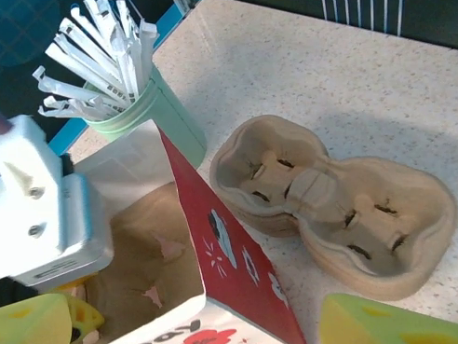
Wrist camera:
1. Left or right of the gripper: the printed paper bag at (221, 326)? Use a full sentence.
With respect to the fingers, the printed paper bag at (221, 326) is located on the right.
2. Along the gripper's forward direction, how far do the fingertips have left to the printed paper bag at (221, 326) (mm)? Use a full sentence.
The along-axis distance from the fingertips to the printed paper bag at (221, 326) works out to 61 millimeters.
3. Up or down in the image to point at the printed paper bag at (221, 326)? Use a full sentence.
To point straight at the printed paper bag at (221, 326), the robot's hand shifts in its camera picture down.
